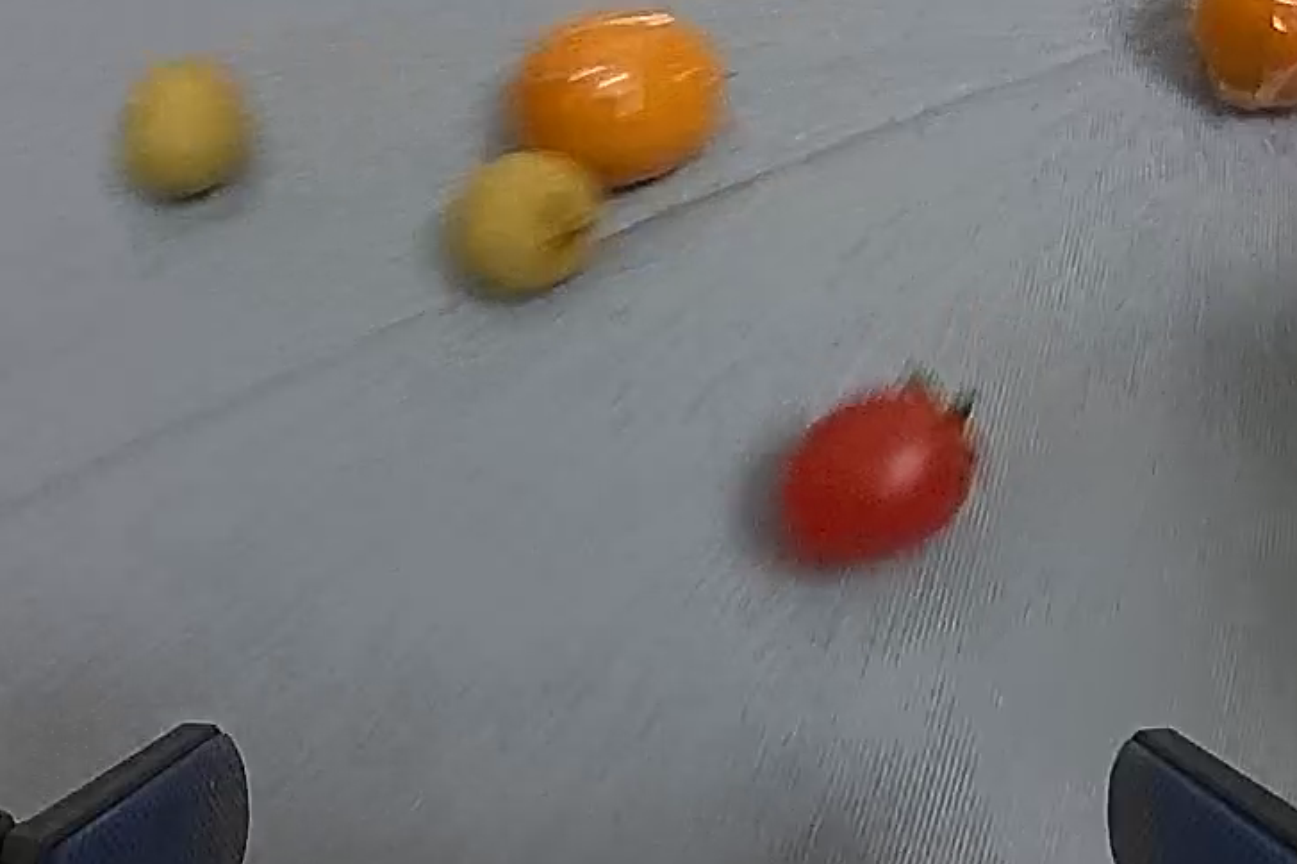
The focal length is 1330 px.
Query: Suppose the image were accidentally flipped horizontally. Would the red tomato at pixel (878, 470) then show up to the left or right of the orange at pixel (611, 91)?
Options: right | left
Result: left
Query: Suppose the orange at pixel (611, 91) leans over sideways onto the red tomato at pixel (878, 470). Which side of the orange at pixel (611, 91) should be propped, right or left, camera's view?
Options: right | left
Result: right
